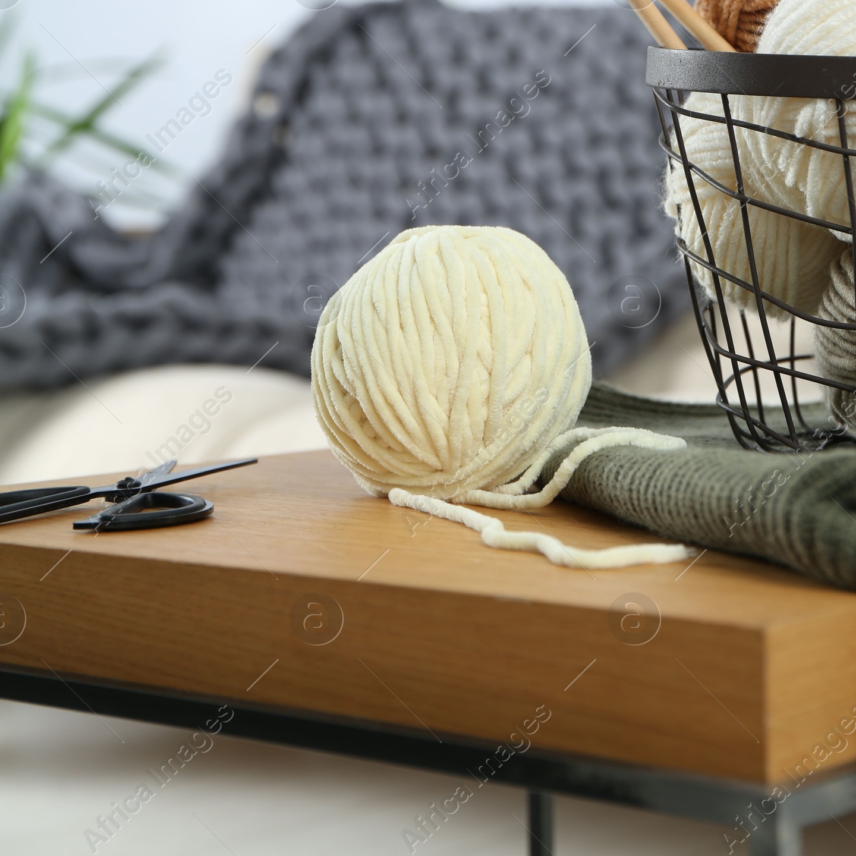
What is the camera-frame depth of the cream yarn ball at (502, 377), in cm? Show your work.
Opposite edges: (328, 443), (686, 445)
True size across the view: about 12.4 cm
Apparent size = sqrt((686 - 328)^2 + (445 - 443)^2) = 358 px
Focal length: about 3540 px
Distance = focal length * true size / apparent size = 3540 * 12.4 / 358 = 122.6 cm
